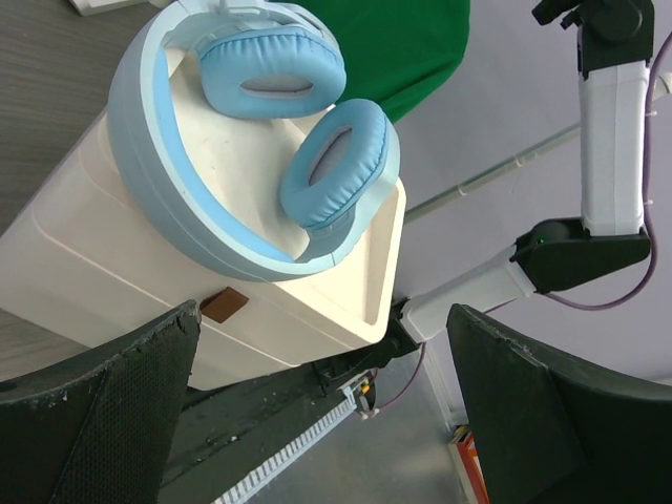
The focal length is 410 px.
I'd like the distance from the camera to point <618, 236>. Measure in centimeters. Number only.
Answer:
44.3
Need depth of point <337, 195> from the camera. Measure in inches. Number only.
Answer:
11.1
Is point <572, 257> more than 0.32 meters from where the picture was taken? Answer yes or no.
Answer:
yes
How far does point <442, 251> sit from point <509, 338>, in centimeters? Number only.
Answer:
85.9
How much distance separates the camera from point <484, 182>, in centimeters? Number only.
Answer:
70.5
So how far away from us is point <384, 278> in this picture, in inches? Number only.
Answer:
15.6
